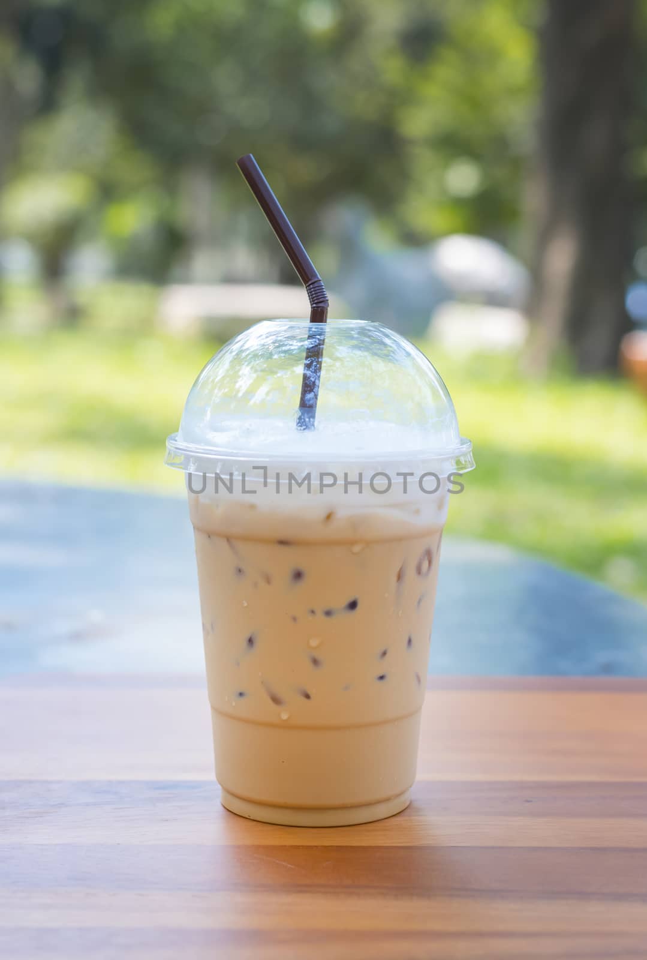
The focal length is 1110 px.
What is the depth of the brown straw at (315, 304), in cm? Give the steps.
Edges: (251, 154), (313, 428)
Real size: about 24.1 cm
Size in pixels = sqrt((313 - 251)^2 + (428 - 154)^2) = 281 px
Depth = focal length * real size / size in pixels = 1110 * 24.1 / 281 = 95.2 cm
